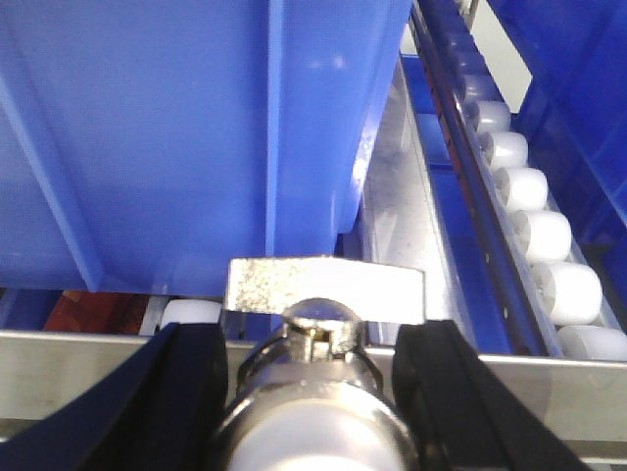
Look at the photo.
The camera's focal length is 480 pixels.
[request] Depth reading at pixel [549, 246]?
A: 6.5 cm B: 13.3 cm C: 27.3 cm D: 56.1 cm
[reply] C
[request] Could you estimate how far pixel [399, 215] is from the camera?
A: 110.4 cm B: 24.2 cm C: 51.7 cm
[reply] B
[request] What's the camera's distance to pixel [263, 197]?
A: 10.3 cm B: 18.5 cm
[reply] B
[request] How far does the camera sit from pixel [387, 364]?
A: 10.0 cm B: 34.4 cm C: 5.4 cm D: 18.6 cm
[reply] D
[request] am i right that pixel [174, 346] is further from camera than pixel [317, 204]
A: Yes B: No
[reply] B
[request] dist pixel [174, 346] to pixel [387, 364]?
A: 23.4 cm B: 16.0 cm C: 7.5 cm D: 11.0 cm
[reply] D
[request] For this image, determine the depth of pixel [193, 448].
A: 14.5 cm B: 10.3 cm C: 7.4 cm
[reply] C
